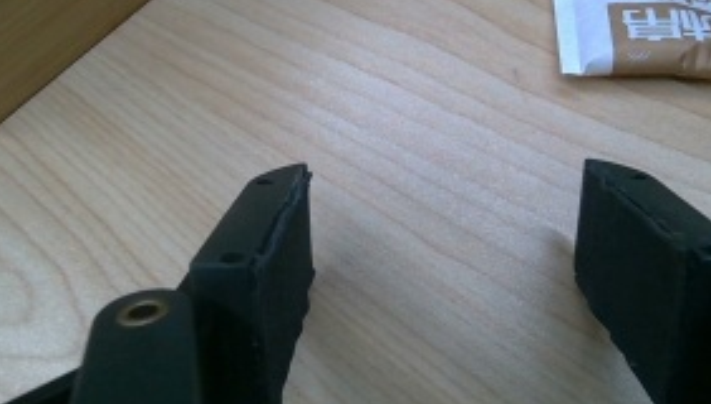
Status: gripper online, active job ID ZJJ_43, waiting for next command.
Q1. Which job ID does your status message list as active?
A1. The active job ID is ZJJ_43.

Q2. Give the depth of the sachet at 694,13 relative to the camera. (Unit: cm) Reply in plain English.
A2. I'd say 11.9cm.

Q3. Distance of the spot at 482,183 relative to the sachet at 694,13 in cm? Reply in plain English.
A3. They're about 6.5cm apart.

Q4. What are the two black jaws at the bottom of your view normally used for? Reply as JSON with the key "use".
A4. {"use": "gripping and holding objects"}

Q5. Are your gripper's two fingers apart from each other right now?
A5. Yes, they're apart.

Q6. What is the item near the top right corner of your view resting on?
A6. It is lying on a light surface with a wood-grain pattern.

